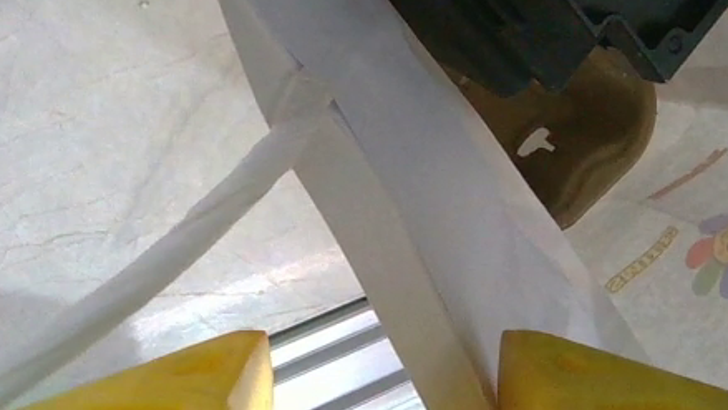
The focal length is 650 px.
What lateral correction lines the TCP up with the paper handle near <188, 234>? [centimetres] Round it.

Left 9 centimetres

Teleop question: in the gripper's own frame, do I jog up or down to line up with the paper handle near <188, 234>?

Down

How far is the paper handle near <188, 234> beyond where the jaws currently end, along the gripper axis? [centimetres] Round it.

About 19 centimetres

